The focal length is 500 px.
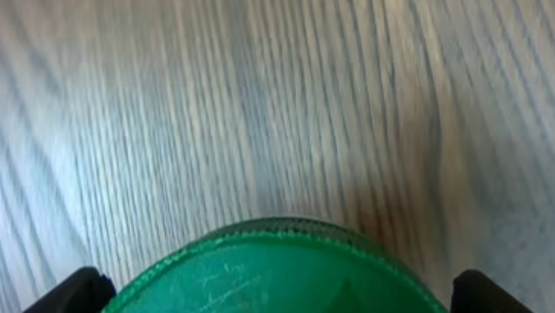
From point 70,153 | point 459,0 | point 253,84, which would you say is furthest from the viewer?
point 70,153

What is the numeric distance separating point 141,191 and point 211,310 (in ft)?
0.503

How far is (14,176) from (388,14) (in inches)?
7.16

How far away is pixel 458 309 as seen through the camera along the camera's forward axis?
0.312 feet

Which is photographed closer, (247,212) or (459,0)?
(459,0)

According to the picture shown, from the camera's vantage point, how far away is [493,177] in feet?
0.596

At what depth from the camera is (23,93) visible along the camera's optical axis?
9.06 inches

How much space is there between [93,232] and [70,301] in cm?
15.2

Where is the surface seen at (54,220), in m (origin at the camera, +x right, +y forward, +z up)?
(-0.100, 0.228, -0.028)

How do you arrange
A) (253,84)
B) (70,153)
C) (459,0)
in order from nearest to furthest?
1. (459,0)
2. (253,84)
3. (70,153)

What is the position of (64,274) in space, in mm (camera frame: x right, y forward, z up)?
(-94, 227, -52)

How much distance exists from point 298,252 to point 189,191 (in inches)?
5.76

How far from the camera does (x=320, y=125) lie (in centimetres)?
19.7

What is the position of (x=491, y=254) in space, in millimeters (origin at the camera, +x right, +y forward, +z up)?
(79, 183, -36)

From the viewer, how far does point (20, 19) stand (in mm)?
230

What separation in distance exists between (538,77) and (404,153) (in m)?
0.056

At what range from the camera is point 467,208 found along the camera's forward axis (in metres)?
0.184

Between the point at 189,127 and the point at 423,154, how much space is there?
96 mm

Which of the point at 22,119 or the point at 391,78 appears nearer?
the point at 391,78

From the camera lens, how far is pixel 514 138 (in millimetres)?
179

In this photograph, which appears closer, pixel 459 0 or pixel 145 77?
pixel 459 0

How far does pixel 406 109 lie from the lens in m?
0.188

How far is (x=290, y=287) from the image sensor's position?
2.77 inches
